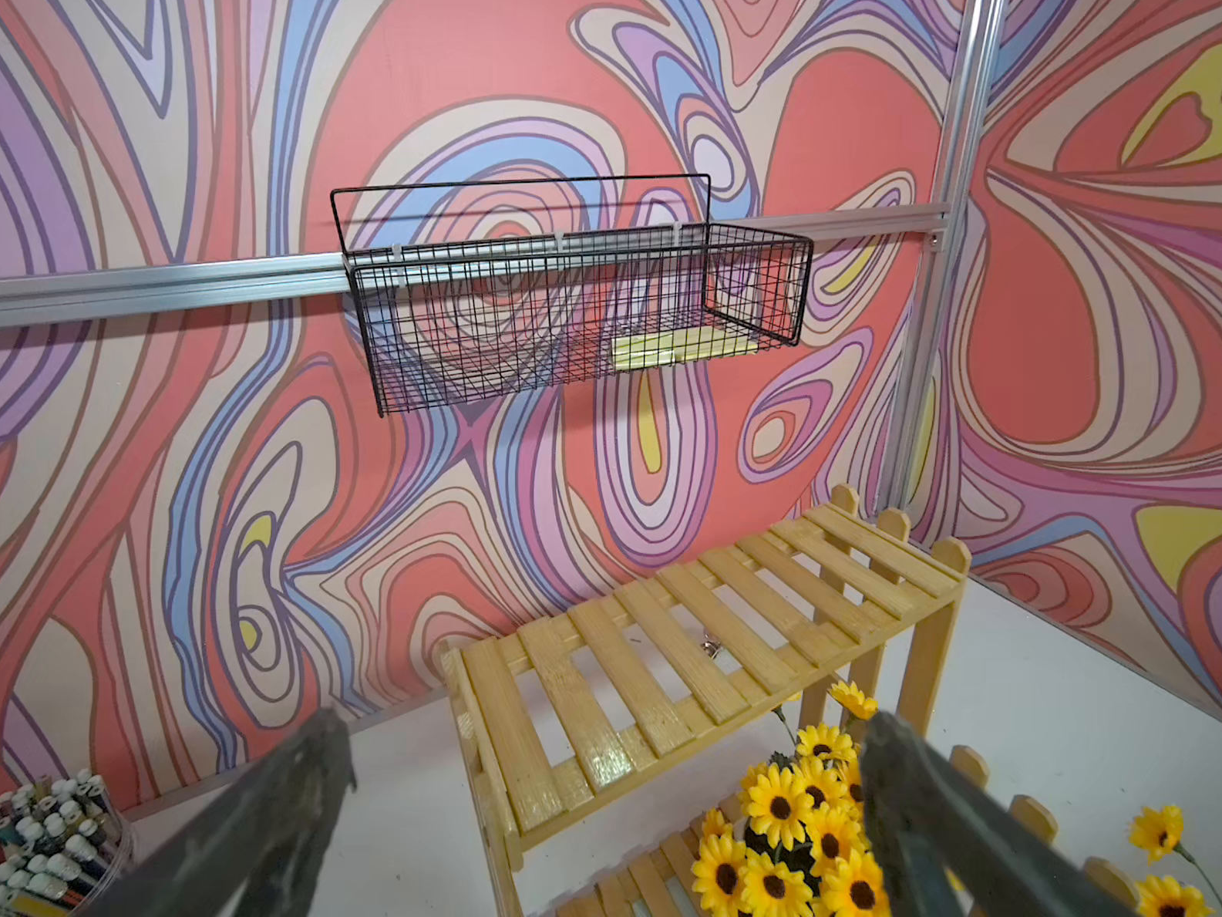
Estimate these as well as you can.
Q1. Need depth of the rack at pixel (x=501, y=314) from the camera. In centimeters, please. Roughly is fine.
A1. 54 centimeters.

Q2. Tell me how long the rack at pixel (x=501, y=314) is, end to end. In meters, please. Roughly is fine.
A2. 0.50 meters.

